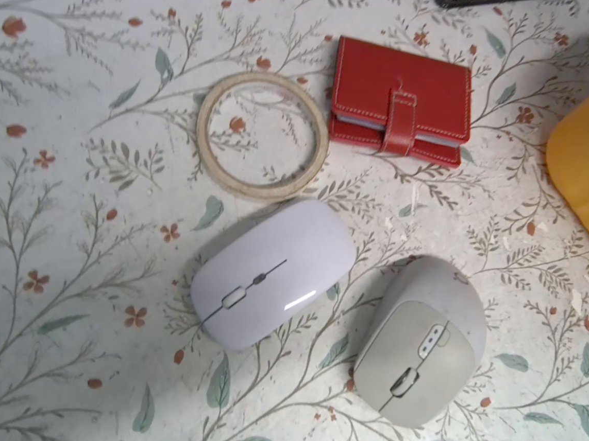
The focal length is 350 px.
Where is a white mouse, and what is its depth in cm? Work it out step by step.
Position in the image: (426, 340)
Endpoints: (373, 407), (467, 281)
Apparent size = sqrt((467 - 373)^2 + (407 - 281)^2) = 157 px
Physical size: about 9.6 cm
Depth = focal length * physical size / apparent size = 350 * 9.6 / 157 = 21.4 cm
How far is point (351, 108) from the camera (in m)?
0.243
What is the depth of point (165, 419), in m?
0.207
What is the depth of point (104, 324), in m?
0.212
